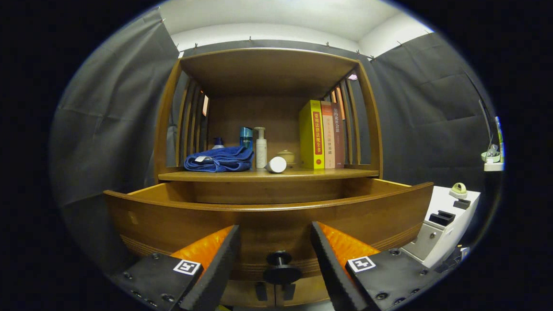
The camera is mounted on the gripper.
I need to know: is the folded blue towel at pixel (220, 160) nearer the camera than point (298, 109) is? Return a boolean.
true
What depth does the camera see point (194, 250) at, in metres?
0.084 m
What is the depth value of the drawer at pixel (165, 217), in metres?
0.134 m
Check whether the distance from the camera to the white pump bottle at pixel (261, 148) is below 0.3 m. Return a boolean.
false
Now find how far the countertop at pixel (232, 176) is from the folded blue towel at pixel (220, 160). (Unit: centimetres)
11.8 cm
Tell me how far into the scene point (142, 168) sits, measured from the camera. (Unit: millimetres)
790 mm
